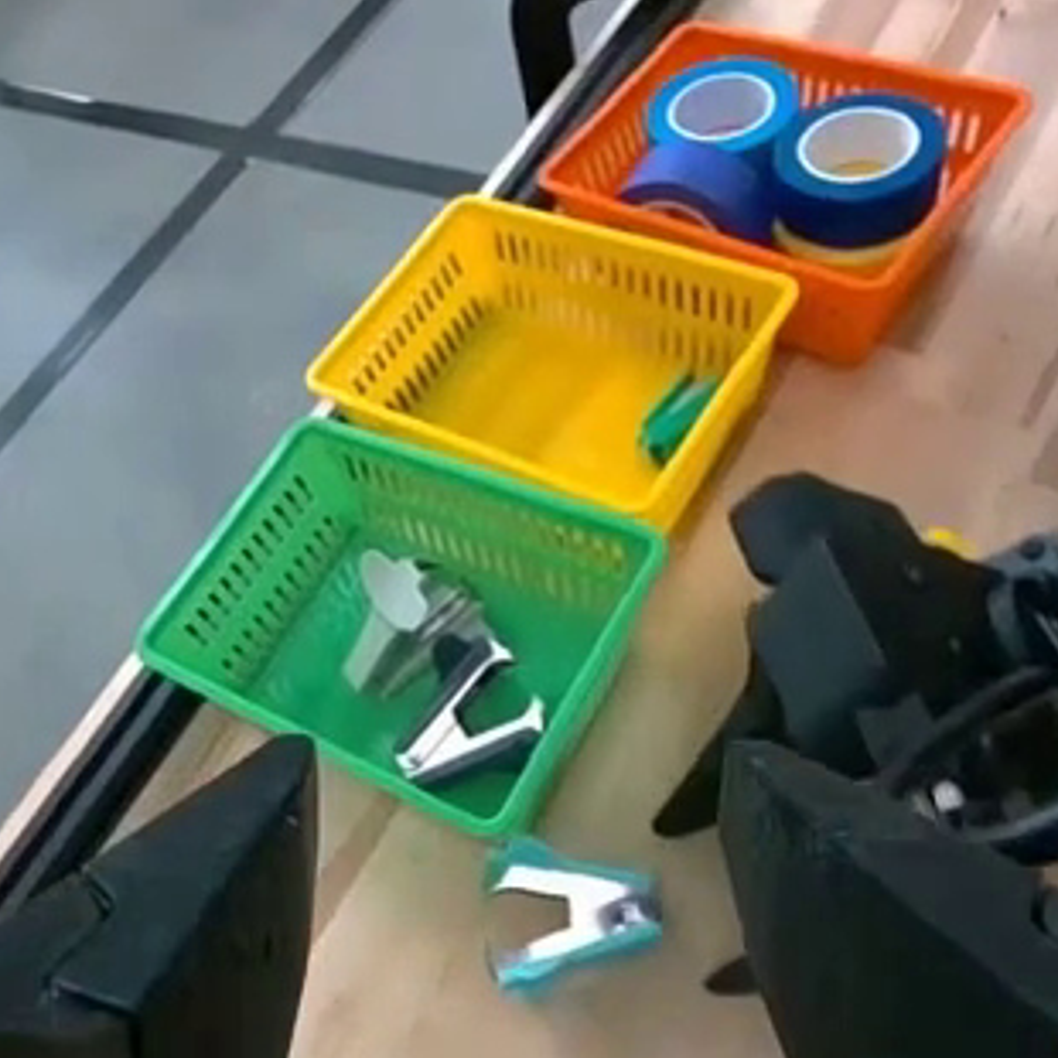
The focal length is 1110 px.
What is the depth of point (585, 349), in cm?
47.0
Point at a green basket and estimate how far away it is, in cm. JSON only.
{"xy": [254, 626], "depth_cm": 42.5}
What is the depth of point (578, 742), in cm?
37.9
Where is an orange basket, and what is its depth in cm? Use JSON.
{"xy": [851, 302], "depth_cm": 39.8}
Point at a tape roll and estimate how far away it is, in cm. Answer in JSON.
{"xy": [861, 148], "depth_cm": 42.2}
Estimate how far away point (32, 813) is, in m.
0.418
